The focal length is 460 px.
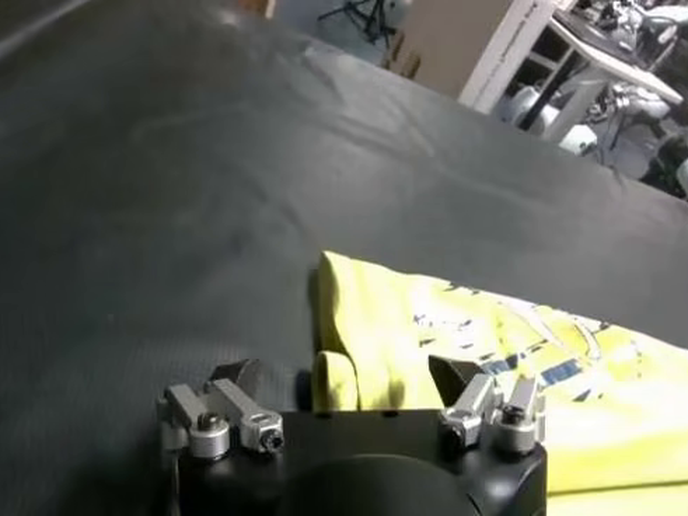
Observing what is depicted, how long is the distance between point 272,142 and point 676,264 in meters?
0.443

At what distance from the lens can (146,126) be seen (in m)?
0.323

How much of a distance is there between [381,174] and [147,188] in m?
0.193

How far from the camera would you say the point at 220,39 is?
43.6cm

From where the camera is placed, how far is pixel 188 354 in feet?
0.762

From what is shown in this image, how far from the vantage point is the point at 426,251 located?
0.356 meters

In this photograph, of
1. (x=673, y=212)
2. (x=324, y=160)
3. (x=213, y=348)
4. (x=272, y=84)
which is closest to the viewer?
(x=213, y=348)

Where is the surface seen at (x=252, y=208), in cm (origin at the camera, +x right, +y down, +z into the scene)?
(-6.3, -3.4, 31.3)

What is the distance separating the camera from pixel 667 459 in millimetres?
283

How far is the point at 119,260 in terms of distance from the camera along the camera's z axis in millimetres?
249

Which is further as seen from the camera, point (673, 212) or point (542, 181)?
point (673, 212)

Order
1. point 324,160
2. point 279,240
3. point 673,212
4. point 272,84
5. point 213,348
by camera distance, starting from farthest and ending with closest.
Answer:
1. point 673,212
2. point 272,84
3. point 324,160
4. point 279,240
5. point 213,348

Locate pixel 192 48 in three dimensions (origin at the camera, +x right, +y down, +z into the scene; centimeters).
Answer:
(-13.7, -18.9, 40.9)

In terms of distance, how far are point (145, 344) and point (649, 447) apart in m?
0.297

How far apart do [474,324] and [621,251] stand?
10.34 inches

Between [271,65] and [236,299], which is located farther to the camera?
[271,65]

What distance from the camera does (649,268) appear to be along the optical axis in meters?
0.471

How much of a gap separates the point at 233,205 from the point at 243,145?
66 millimetres

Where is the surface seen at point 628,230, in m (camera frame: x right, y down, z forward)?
(0.307, -0.030, 0.505)

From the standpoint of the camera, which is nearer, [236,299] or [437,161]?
[236,299]

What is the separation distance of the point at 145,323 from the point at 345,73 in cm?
34.9

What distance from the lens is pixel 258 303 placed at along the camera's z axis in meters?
0.268

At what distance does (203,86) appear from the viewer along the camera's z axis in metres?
0.380
